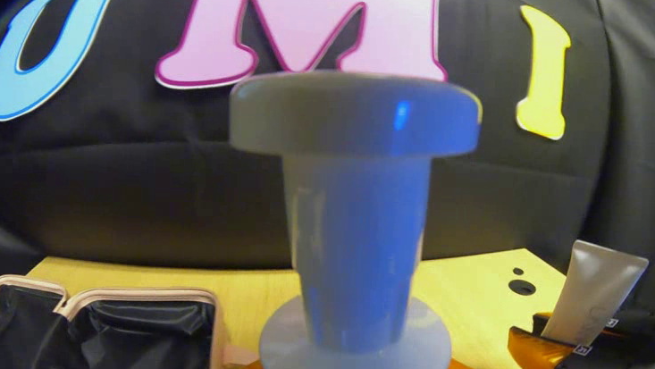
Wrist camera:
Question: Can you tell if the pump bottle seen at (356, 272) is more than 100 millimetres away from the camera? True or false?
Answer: False

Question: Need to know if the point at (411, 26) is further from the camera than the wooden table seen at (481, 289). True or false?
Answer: False

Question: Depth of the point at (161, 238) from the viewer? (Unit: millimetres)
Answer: 383 millimetres

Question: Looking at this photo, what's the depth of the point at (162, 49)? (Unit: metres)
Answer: 0.264 metres

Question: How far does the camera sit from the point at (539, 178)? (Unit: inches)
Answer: 17.6 inches

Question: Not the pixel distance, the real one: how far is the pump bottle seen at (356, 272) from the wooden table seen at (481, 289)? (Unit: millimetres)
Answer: 470 millimetres

